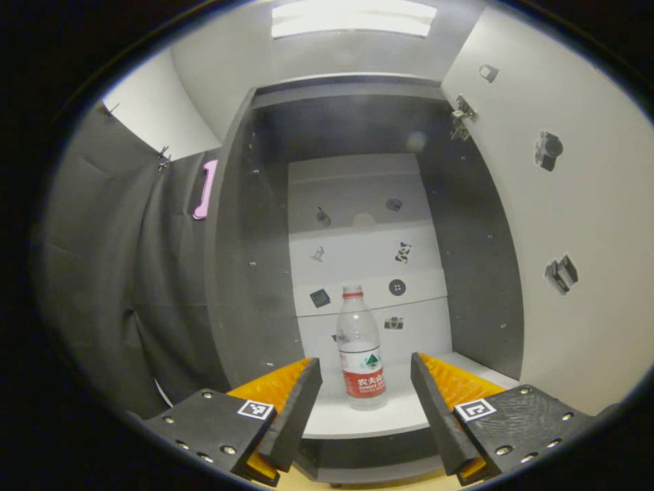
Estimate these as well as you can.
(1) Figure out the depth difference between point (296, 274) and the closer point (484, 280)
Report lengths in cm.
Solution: Approximately 22.3 cm.
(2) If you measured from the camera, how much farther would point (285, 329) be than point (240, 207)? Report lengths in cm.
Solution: Approximately 10.2 cm.
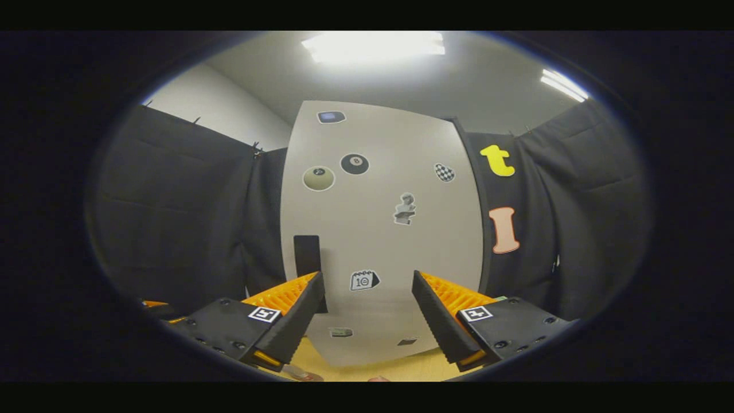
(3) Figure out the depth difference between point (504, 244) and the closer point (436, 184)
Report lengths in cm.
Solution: Approximately 42.0 cm.
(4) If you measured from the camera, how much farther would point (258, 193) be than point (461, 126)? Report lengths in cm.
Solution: Approximately 58.1 cm.
